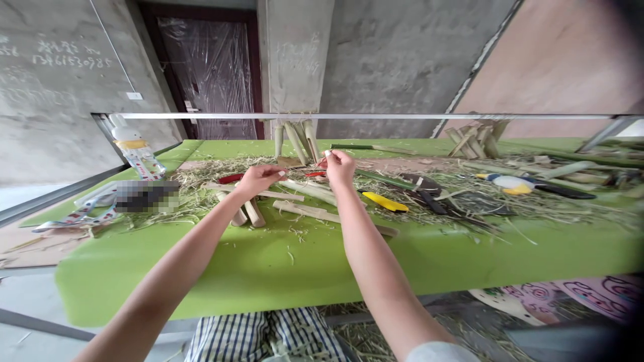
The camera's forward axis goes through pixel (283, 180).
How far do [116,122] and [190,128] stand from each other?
5.936ft

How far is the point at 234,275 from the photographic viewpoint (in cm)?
26.8

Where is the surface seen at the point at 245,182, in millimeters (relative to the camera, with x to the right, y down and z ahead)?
(-70, 5, 296)

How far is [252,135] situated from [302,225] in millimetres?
2031

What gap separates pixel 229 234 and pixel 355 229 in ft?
0.782

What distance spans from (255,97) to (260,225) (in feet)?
6.827

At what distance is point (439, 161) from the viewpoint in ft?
2.708

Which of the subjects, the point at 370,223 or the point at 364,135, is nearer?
the point at 370,223

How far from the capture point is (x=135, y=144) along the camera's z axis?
1.670 feet

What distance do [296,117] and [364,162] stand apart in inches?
17.34

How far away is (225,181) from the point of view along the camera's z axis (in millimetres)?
548

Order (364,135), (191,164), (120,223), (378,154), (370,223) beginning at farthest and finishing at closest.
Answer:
(364,135)
(378,154)
(191,164)
(120,223)
(370,223)

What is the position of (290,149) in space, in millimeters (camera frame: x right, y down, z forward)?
(44, -251, 986)

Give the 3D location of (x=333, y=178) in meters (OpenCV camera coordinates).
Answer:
(0.101, -0.004, 0.322)

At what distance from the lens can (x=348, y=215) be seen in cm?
29.3

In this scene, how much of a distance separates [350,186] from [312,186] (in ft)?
0.488

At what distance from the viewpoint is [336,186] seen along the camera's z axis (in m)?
0.319

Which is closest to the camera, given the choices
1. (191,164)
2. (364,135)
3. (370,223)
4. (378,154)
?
(370,223)

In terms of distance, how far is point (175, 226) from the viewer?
0.345 meters

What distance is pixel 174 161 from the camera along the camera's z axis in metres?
0.772

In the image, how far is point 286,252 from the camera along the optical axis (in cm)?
28.7

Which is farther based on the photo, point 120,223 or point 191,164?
point 191,164

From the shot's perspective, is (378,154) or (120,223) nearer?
(120,223)
